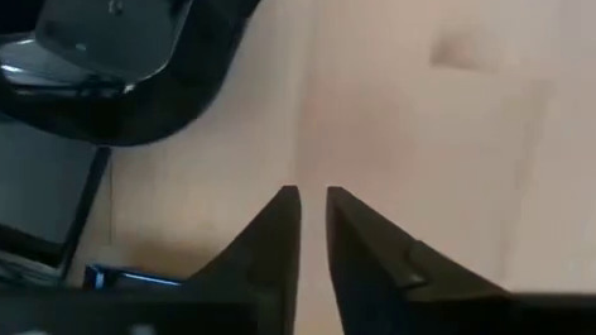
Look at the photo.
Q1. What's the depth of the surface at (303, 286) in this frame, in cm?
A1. Close to 16.9 centimeters.

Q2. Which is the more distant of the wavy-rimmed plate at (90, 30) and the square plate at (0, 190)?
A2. That would be the square plate.

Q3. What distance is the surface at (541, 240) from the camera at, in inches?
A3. 6.9 inches.

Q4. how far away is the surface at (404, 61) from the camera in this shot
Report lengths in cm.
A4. Estimated at 15.3 centimeters.

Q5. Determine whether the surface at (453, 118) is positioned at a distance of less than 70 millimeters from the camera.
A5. no

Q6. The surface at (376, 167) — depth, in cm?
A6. Roughly 16.1 centimeters.

